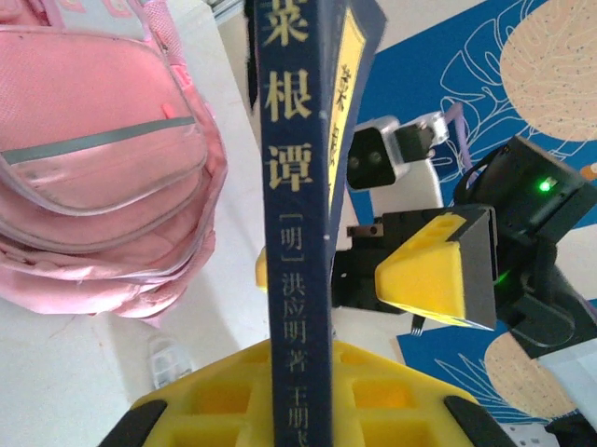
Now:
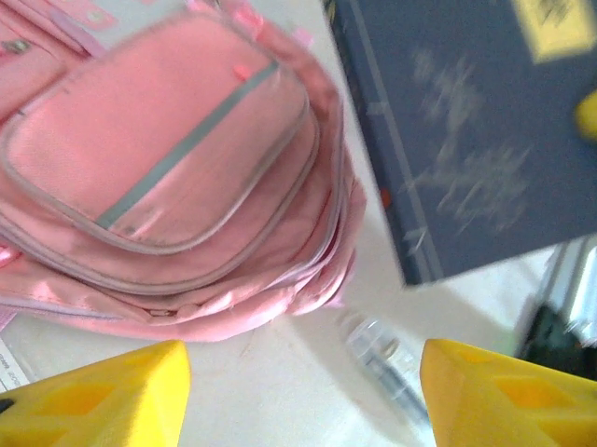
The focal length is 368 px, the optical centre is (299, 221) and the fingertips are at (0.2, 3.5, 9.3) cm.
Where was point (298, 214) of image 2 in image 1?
[163, 235]
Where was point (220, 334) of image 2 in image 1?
[48, 306]
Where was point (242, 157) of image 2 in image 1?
[146, 170]
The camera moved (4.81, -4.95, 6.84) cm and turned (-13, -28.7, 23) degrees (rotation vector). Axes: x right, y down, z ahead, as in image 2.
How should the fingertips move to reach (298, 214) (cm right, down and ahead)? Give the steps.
Match in image 1: (163, 235)
Lens distortion: small
Without the rotation = (163, 235) rotated by (13, 28.7, -23) degrees = (348, 166)
Shift in x = 348 − 298 = 50 px
Pixels from centre = 348 − 299 = 49 px
Depth = (focal length × move right − pixels from centre × move ahead) ÷ shift = (368 × 4.81 − 49 × 6.84) ÷ 50 = (1770.08 − 335.16) ÷ 50 = 1434.92 ÷ 50 = 28.7 cm
Right of the camera = (x − centre x) × depth ÷ focal length = (298 − 299) × 28.7 ÷ 368 = -0.1 cm
Down from the camera = (y − centre y) × depth ÷ focal length = (214 − 221) × 28.7 ÷ 368 = -0.5 cm
Offset = (right, down, depth) − fingertips = (-0.1, -0.5, 28.7) − (0.2, 3.5, 9.3) = (-0.3, -4.0, 19.4) cm
Between the fingers? no
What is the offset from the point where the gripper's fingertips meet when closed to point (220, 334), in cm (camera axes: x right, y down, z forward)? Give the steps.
Match in image 1: (48, 306)
Lens distortion: small
Without the rotation = (48, 306) rotated by (13, 28.7, -23) degrees = (290, 256)
Shift in y = 256 − 334 = -78 px
Pixels from centre = 256 − 221 = 35 px
Depth = (focal length × move down − pixels from centre × move ahead) ÷ shift = (368 × (-4.95) − 35 × 6.84) ÷ (-78) = (-1821.6 − 239.4) ÷ (-78) = -2061 ÷ (-78) = 26.4 cm
Right of the camera = (x − centre x) × depth ÷ focal length = (220 − 299) × 26.4 ÷ 368 = -5.7 cm
Down from the camera = (y − centre y) × depth ÷ focal length = (334 − 221) × 26.4 ÷ 368 = 8.1 cm
Offset = (right, down, depth) − fingertips = (-5.7, 8.1, 26.4) − (0.2, 3.5, 9.3) = (-5.9, 4.6, 17.1) cm
Between the fingers? no
